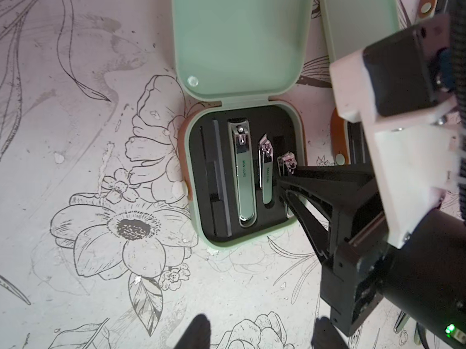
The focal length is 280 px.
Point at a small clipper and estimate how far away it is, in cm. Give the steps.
Pixel: (240, 128)
Endpoints: (238, 122), (249, 226)
Size in pixels = √((249 − 238)² + (226 − 122)²) = 105 px
True size ≈ 8.3 cm
Depth = focal length × true size ÷ size in pixels = 280 × 8.3 ÷ 105 = 22.1 cm
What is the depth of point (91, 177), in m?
0.193
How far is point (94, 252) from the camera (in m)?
0.198
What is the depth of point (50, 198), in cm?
18.2
